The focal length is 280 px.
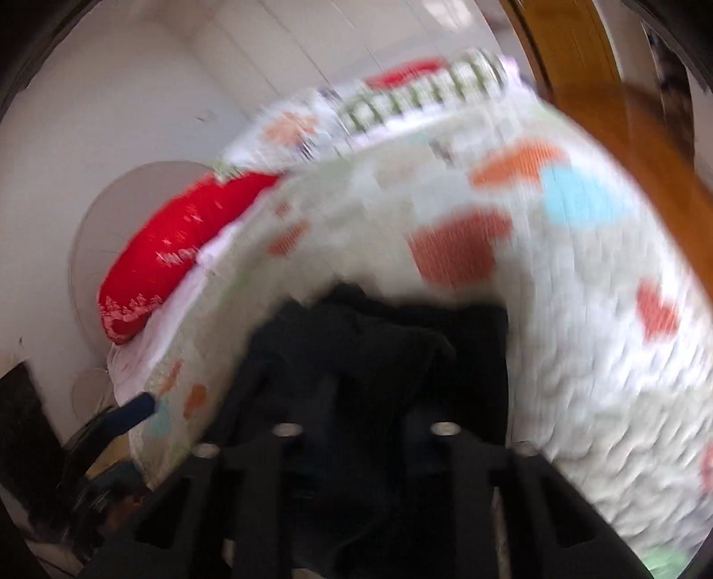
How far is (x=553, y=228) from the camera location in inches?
6.68

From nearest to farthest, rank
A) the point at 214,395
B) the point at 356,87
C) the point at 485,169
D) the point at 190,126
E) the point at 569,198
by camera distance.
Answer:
the point at 569,198 → the point at 485,169 → the point at 214,395 → the point at 356,87 → the point at 190,126

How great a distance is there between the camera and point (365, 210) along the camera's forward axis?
1.113 feet

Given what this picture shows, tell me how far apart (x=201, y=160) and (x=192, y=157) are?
76 mm

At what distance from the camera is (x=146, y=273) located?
71.1 cm

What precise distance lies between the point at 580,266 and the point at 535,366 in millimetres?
80

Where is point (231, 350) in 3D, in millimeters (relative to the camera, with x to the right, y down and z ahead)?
(-167, 59, 321)

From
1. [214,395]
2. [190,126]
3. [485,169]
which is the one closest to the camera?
[485,169]

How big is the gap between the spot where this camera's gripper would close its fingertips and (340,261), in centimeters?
19.0

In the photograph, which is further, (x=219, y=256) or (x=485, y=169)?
(x=219, y=256)

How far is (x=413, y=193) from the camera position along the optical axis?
0.986ft

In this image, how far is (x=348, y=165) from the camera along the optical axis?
48.7 cm

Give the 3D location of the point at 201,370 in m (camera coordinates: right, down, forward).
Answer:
(-0.233, 0.095, 0.343)

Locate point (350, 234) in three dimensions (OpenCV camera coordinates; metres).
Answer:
(-0.013, -0.084, 0.321)

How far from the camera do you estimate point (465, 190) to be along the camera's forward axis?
9.75 inches

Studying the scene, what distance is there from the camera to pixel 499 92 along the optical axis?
0.398 m

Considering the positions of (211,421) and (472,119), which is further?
(472,119)

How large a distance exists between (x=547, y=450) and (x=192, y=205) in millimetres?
957

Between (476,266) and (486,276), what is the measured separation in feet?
0.045

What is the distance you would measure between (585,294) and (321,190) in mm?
455

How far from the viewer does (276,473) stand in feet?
0.191

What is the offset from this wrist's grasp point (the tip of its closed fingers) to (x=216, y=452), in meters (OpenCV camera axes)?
(-0.043, 0.006, -0.066)

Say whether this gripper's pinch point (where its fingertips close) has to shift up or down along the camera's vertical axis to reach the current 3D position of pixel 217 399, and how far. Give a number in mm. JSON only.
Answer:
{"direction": "down", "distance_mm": 74}

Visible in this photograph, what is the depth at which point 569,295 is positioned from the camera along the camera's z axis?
0.454 ft

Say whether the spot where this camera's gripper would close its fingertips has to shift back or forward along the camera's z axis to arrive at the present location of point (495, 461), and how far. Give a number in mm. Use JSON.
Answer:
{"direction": "back", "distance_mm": 66}

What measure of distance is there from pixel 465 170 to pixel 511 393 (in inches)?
9.77

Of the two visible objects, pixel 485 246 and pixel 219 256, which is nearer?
pixel 485 246
